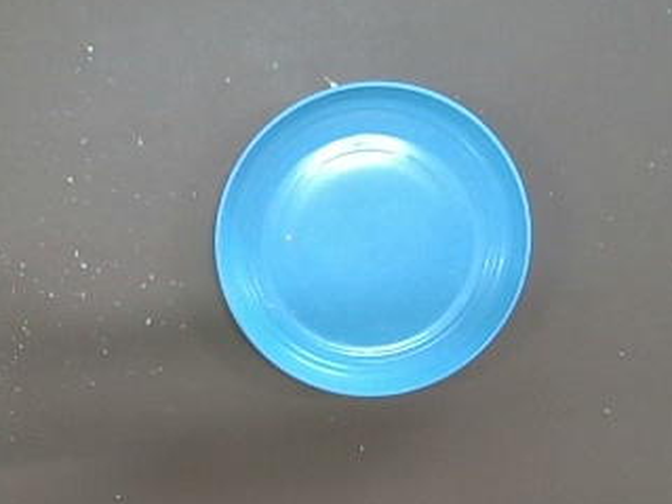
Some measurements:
How much distance separates the camera from the spot at 413,443?
Roughly 566 millimetres.
I'd like the distance from the camera to the spot at 51,62.
Roughly 515 millimetres.
What's the depth to the spot at 270,429?
Roughly 555 millimetres.
What distance is the spot at 20,68 from the camera at?
Roughly 513 millimetres.
how far apart the spot at 112,5 and the spot at 51,62
Roughly 52 millimetres.
